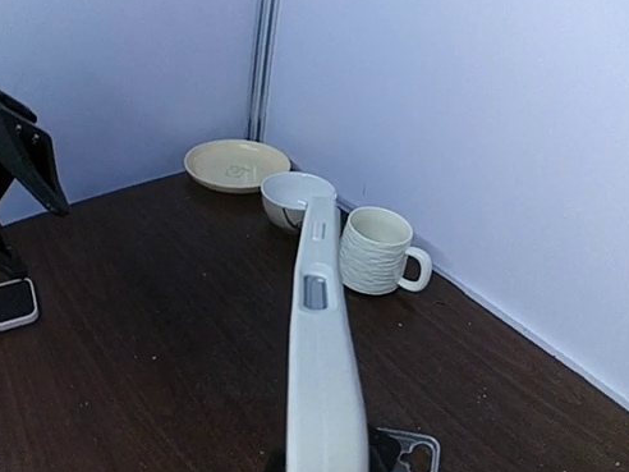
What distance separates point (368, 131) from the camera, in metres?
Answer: 0.710 m
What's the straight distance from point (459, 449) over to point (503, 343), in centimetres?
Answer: 19.1 cm
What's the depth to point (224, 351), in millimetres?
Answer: 471 mm
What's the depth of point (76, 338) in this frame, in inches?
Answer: 17.4 in
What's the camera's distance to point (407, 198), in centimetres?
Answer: 69.1 cm
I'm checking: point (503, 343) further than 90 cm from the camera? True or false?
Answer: false
